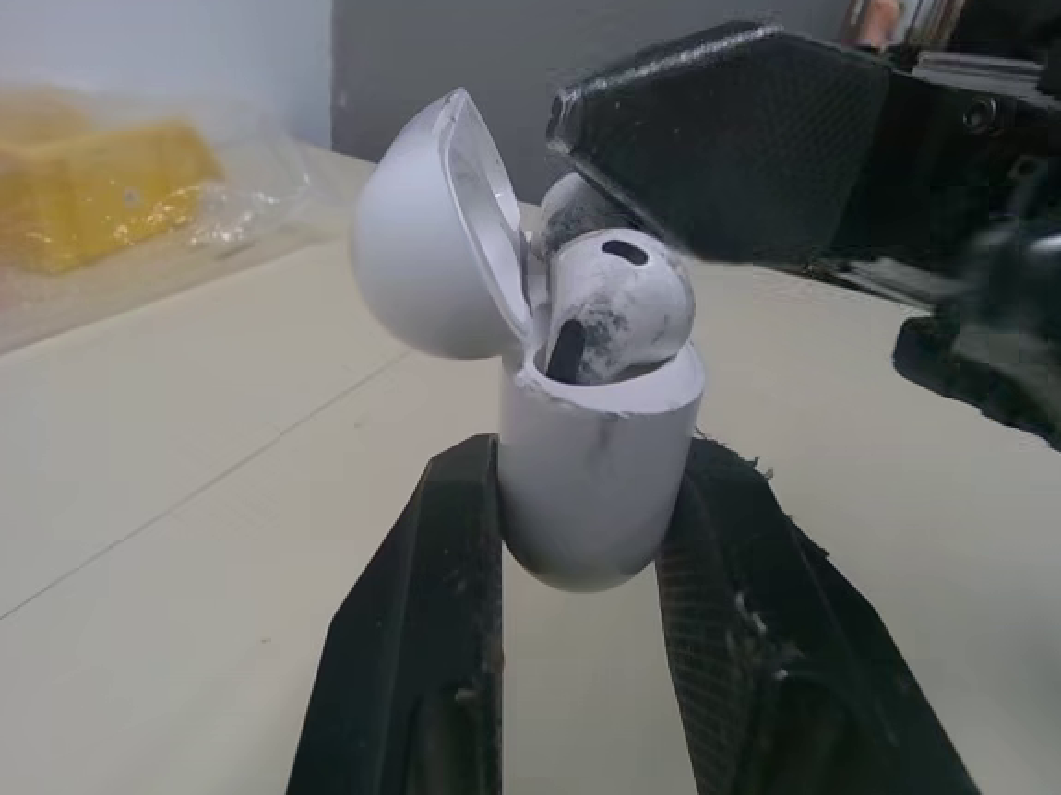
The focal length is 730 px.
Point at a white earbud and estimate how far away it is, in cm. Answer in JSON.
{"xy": [620, 292], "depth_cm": 6.7}
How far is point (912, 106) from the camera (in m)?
0.098
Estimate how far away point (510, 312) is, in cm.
6.6
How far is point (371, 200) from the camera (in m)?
0.067
